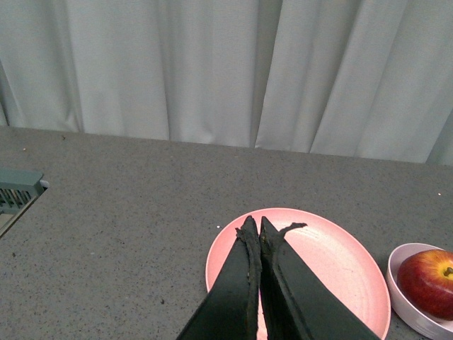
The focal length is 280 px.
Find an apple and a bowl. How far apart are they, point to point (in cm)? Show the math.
Apple: at (425, 273), depth ≈ 32.1 cm
Bowl: at (428, 327), depth ≈ 31.1 cm
Difference across the image ≈ 5.7 cm
Depth difference = 32.1 − 31.1 = 1.0 cm
Total distance = √(difference across the image² + depth difference²) = √(5.7² + 1.0²) = 5.8 cm
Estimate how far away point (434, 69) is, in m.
0.522
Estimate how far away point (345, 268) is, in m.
0.388
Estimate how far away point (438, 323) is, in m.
0.326
